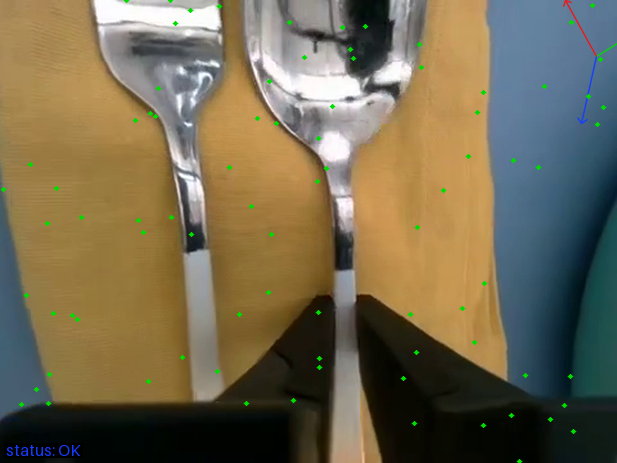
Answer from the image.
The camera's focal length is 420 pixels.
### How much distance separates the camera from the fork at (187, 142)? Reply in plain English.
9.7 cm.

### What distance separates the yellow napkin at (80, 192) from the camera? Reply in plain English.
Roughly 9.1 cm.

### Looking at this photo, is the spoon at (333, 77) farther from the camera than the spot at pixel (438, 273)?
No

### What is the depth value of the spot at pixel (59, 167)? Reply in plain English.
The camera is 8.9 cm from the spot at pixel (59, 167).

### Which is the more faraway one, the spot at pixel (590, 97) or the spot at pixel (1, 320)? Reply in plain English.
My answer is the spot at pixel (590, 97).

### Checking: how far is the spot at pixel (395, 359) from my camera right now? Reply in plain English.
The camera is 7.2 cm from the spot at pixel (395, 359).

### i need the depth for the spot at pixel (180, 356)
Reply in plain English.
Somewhere near 10.1 cm.

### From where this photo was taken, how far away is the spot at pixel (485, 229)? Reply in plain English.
Maybe 13.4 cm.

